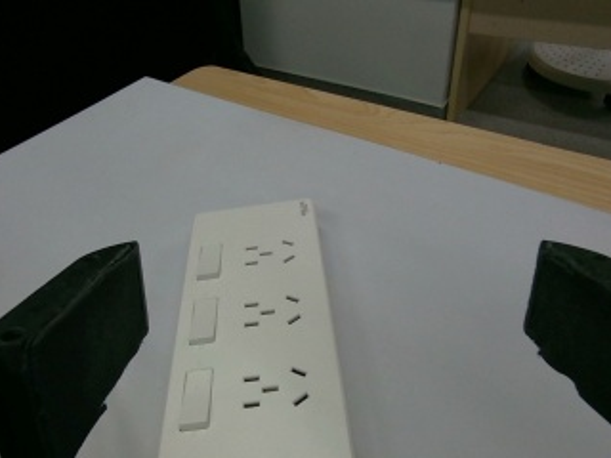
Query: For this photo, is the point at (241, 170) or the point at (485, 218) closer to the camera?
Result: the point at (485, 218)
Query: From the camera's point of view, is the point at (550, 67) more than 200 centimetres away? (Y/N)
Result: N
Query: Depth estimate for the point at (182, 327), please. Use centimetres. No need to be exact. Spell it out.
Result: twenty-three centimetres
Query: What's the depth of the point at (478, 220) in this frame? Use centimetres. No need to be exact. Spell it out.
Result: twenty-nine centimetres
Query: How long would a straight line from the point at (550, 67) to the point at (327, 380) be? Use centimetres. No need to be exact. Spell it out.
Result: one hundred sixty-nine centimetres
Query: Please tell me the depth of the point at (491, 359) as seen from the camera. Use centimetres. No need to be exact. Spell it out.
Result: twenty-two centimetres
